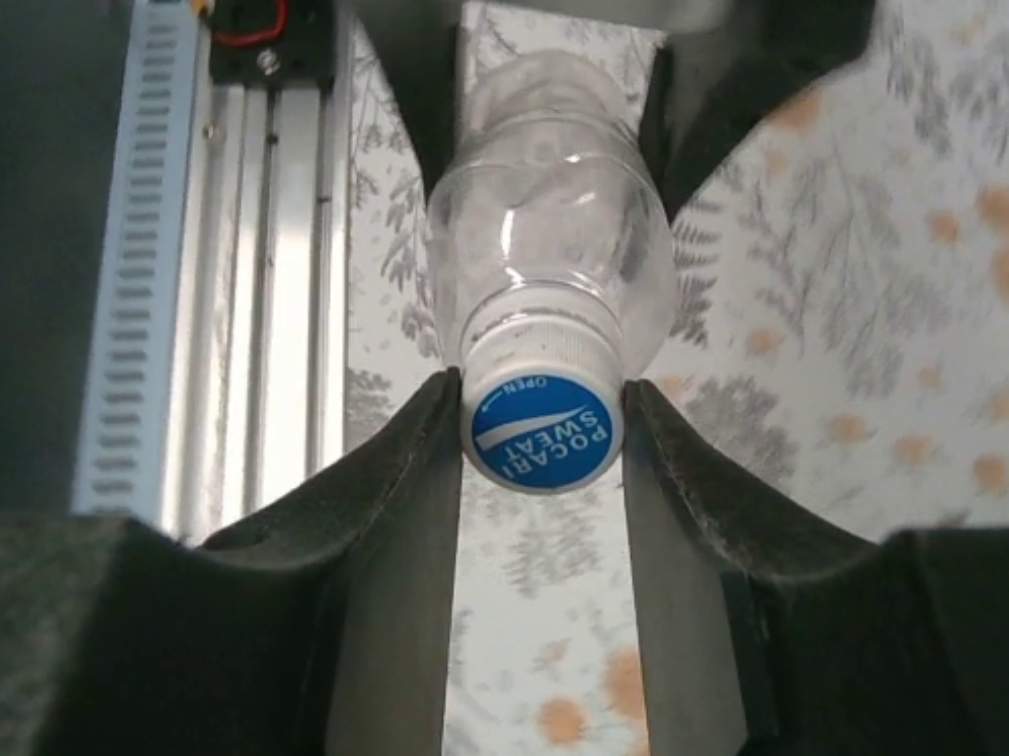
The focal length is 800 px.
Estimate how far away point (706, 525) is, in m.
0.079
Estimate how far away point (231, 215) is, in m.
0.434
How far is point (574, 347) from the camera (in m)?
0.141
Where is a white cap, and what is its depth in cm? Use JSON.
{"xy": [544, 365], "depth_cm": 13.6}
